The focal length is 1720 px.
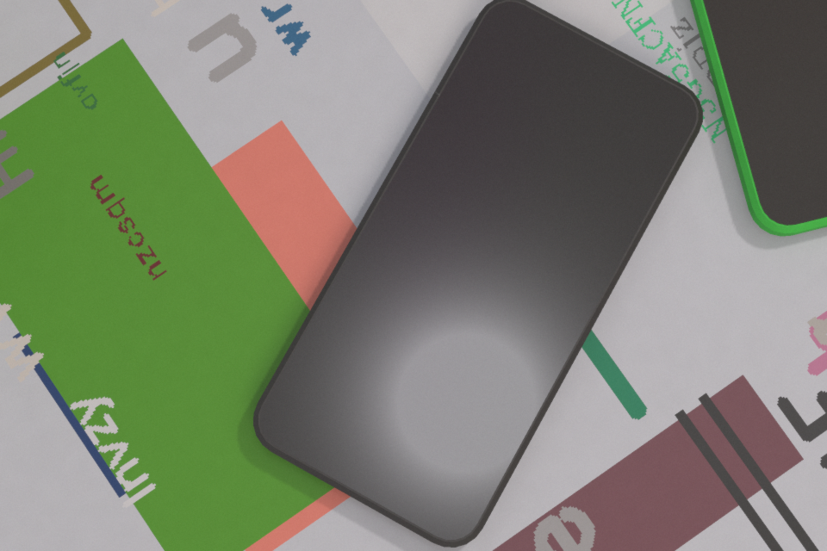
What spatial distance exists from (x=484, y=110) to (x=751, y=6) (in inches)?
3.16

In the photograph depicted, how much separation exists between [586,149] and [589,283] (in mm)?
37

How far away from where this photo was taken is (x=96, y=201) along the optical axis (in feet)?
1.57

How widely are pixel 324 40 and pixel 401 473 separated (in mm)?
124

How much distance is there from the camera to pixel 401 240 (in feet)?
1.54

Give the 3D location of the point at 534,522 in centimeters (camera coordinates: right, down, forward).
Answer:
(3.3, 6.7, 46.8)

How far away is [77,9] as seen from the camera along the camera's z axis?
1.598ft

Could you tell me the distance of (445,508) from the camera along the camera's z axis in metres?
0.46

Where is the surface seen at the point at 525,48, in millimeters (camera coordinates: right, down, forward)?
(31, -63, 477)

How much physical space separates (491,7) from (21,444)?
0.18 metres

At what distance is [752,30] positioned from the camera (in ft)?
1.57

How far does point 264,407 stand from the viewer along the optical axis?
1.521 feet

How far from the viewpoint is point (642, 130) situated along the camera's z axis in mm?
474

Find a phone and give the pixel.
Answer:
(478, 271)

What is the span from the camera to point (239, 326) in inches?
18.69
